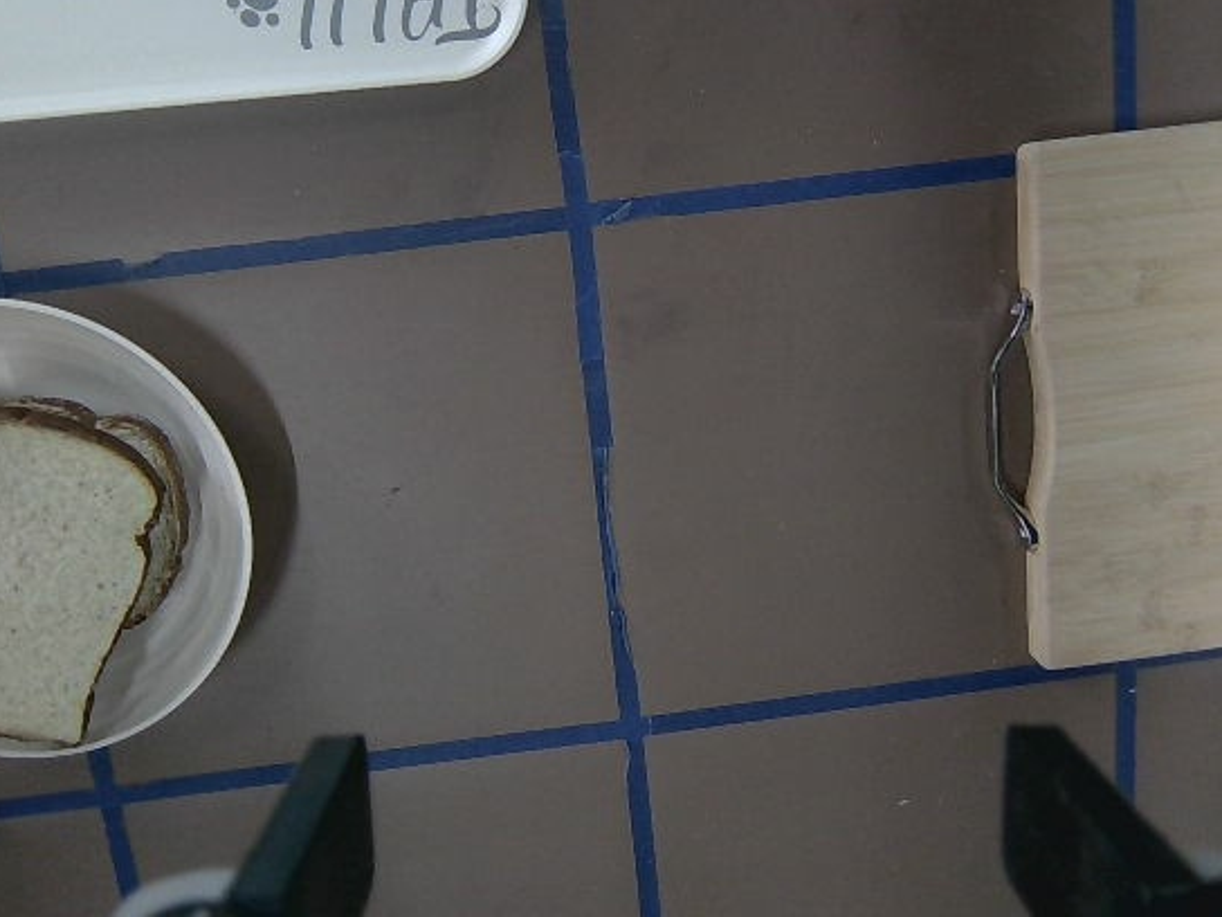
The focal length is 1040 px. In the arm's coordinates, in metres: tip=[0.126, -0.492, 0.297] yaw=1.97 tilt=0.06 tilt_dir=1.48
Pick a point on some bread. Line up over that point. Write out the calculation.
Bread: pixel (21, 511)
Where the gripper would land: (594, 415)
Offset right in the picture ≈ -0.228 m
Offset up in the picture ≈ -0.023 m
Picture right, in the arm's axes = (cos(yaw), sin(yaw)) = (cos(1.97), sin(1.97)) = (-0.389, 0.921)
Picture up, in the arm's axes = (-sin(yaw), cos(yaw)) = (-0.921, -0.389)
Move = offset right × picture right + offset up × picture up = -0.228 × (-0.389, 0.921) + (-0.023) × (-0.921, -0.389) = (0.110, -0.201) m
New position = tip + move = (0.126, -0.492) + (0.110, -0.201) = (0.236, -0.693) m
Distance to move = √(0.110² + (-0.201)²) = 0.229 m
Lined up before the move (within 0.02 m)? 0.229 ≥ 0.02, so no
